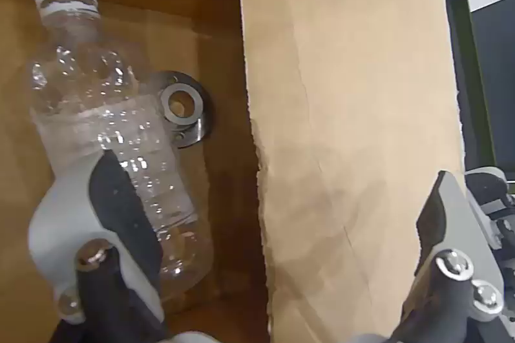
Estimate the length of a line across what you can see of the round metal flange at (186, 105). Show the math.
True size ≈ 5.5 cm
Opposite edges: (174, 72), (199, 141)
Size in the image = sqrt((199 - 174)^2 + (141 - 72)^2) = 73 px
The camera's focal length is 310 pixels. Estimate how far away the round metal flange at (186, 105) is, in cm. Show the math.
Distance from the camera = focal length * true size / size in the image = 310 * 5.5 / 73 = 23.4 cm
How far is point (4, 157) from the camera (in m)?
0.171
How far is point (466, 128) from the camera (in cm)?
105.6
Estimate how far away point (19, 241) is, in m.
0.170
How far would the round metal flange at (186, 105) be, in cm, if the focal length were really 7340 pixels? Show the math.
Distance from the camera = focal length * true size / size in the image = 7340 * 5.5 / 73 = 553.0 cm
